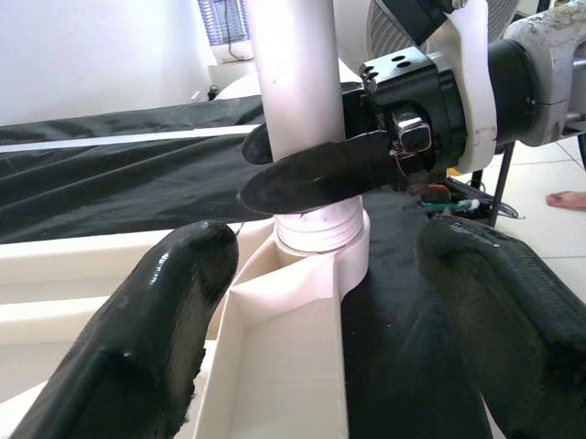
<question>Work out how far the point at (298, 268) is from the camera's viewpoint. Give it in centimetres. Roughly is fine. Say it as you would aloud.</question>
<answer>twenty-three centimetres</answer>
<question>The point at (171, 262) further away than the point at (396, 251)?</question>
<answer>no</answer>
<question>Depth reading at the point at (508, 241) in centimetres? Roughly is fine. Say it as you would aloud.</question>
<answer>seven centimetres</answer>
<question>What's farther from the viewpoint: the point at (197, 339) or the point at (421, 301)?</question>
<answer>the point at (421, 301)</answer>
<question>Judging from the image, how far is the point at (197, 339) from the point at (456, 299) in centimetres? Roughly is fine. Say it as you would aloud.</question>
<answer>six centimetres</answer>
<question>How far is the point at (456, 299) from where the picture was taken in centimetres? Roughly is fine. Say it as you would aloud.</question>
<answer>eight centimetres</answer>
